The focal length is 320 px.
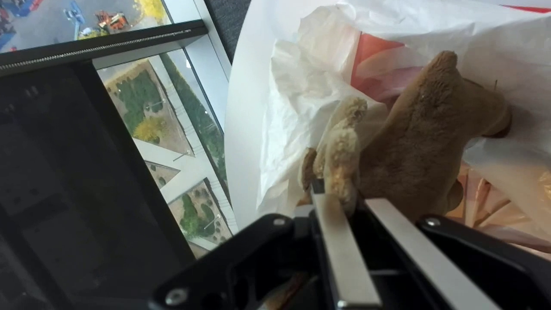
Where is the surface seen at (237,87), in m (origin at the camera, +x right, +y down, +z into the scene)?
(-0.051, -0.090, 0.410)

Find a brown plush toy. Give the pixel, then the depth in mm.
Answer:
(413, 147), 159 mm

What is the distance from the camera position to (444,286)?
0.255 ft

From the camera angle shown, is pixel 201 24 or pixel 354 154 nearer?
pixel 354 154

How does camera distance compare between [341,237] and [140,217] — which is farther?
[140,217]

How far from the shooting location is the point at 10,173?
77.7 centimetres

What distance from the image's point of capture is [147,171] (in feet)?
3.342

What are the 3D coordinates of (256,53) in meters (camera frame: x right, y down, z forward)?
(-0.024, -0.121, 0.371)

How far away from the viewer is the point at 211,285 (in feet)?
0.273

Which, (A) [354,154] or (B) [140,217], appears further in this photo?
(B) [140,217]

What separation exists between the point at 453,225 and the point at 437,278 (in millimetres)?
45

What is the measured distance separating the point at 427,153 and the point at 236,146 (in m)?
0.334

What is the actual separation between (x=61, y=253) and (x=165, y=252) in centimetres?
29.8

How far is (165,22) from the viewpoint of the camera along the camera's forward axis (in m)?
1.364

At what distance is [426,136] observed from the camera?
158 millimetres

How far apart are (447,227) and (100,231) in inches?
39.46

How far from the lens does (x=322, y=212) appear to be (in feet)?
0.408

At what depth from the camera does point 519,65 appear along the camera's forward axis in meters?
0.209
